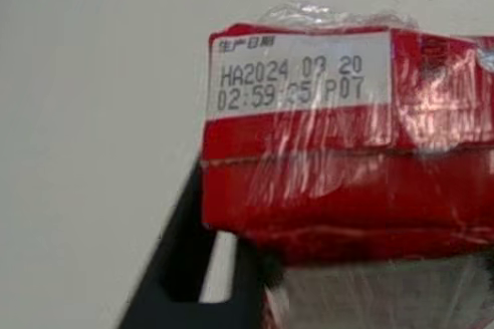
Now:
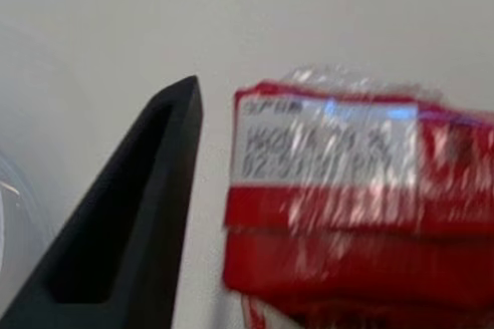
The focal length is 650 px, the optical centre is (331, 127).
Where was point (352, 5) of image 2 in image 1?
out of view
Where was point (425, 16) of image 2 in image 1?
out of view
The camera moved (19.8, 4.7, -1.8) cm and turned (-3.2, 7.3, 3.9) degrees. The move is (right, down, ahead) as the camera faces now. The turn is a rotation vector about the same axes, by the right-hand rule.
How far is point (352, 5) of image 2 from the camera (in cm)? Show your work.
Match in image 1: out of view, so can't triangulate
Depth: about 20.0 cm
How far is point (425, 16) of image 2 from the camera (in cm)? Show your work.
Match in image 1: out of view, so can't triangulate
Depth: about 19.9 cm
